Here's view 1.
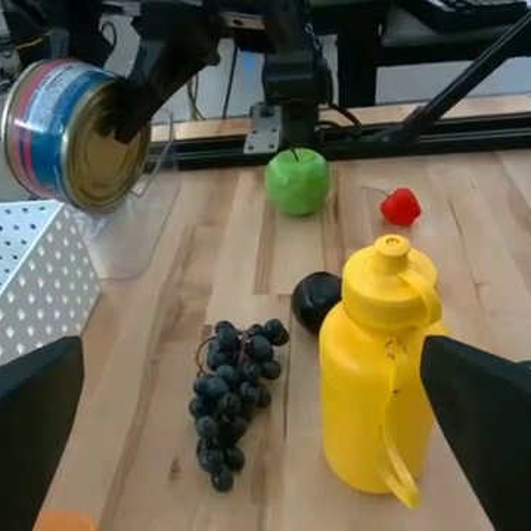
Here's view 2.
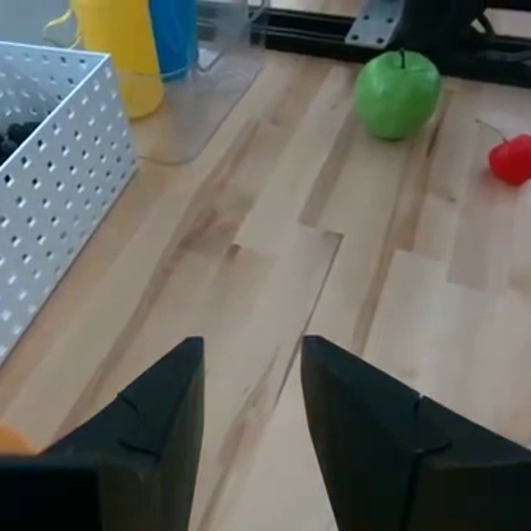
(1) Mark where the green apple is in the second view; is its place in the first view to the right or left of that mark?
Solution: Left
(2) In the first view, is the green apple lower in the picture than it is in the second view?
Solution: Yes
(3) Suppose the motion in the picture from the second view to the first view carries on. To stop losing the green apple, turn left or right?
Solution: Left
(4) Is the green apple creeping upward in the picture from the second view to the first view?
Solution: No
